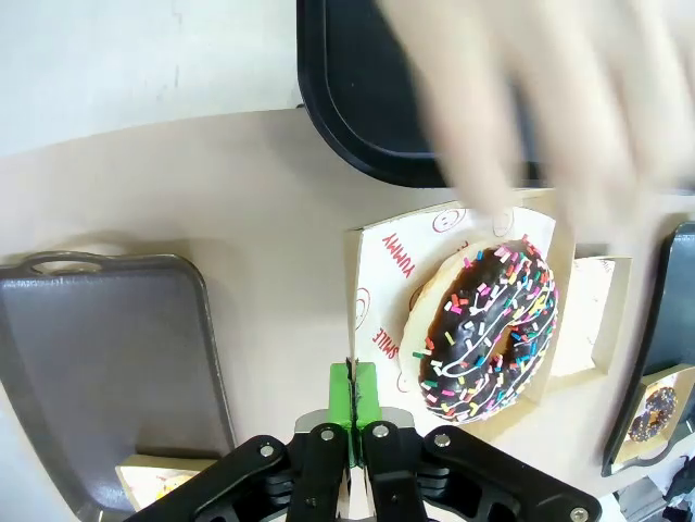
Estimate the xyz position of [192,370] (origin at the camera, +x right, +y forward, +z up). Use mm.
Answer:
(-144, 341, -97)

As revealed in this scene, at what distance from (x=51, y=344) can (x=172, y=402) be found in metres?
0.146

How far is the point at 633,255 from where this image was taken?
14.04 inches

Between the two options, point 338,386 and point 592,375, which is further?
point 592,375

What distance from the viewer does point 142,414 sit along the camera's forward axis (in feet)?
1.155

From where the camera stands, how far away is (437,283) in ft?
0.471

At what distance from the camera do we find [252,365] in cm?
34.8

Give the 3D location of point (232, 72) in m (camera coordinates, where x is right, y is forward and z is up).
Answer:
(-0.098, 0.301, 0.167)

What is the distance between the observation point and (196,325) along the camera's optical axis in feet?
1.081

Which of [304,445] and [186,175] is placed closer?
[304,445]

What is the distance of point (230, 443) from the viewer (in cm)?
36.6

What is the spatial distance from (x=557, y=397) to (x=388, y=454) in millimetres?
407

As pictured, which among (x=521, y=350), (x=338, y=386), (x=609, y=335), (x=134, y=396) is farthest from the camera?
(x=609, y=335)

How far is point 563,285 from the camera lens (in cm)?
19.0

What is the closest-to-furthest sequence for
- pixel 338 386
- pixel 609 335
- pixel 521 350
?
pixel 338 386
pixel 521 350
pixel 609 335

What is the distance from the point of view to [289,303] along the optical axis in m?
0.334

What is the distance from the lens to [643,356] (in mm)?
384

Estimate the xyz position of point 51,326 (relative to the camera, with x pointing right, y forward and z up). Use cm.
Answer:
(-30.0, 31.7, -6.1)

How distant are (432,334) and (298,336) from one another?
21.6cm

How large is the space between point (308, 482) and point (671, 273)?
49.9 cm

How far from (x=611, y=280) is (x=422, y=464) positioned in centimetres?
38.4

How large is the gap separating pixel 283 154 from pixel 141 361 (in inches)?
9.23
